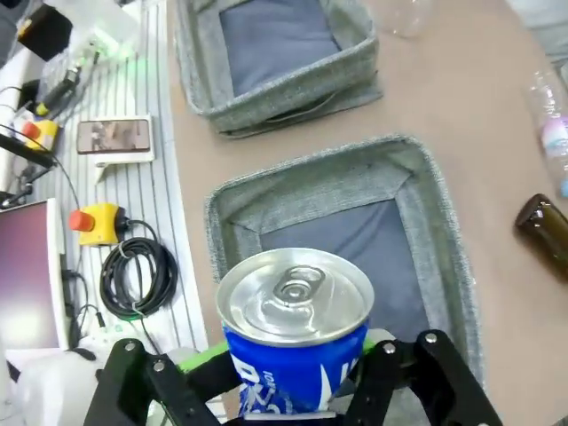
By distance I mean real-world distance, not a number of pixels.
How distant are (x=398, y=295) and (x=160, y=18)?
0.82 m

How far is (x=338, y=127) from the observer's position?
0.38 metres

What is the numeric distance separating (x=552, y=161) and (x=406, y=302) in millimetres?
277

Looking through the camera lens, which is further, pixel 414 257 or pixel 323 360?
pixel 414 257

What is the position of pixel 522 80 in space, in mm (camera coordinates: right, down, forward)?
(341, -200, 335)

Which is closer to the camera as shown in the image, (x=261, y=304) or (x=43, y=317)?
(x=261, y=304)

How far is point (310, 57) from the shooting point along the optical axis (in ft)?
1.30

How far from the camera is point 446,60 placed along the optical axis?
36.3 cm

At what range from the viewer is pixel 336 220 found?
35.3 centimetres

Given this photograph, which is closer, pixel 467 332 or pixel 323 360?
pixel 323 360

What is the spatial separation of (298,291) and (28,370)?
41.8cm

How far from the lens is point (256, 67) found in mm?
412

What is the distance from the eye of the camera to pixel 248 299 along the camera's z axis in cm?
10.6

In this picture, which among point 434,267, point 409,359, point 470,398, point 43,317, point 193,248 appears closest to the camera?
point 470,398

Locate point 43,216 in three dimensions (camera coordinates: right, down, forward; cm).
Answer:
(-52.2, -0.7, 55.6)

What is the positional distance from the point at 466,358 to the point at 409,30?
1.404 ft

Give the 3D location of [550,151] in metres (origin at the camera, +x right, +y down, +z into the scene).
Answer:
(0.340, -0.088, 0.300)

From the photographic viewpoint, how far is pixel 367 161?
32.8 centimetres

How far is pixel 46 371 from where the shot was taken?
300 mm

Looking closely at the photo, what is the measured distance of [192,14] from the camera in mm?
417

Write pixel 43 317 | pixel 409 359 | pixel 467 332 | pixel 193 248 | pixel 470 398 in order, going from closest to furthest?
pixel 470 398 → pixel 409 359 → pixel 467 332 → pixel 193 248 → pixel 43 317

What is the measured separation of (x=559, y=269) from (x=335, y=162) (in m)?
0.30

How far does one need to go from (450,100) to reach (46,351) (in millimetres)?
839
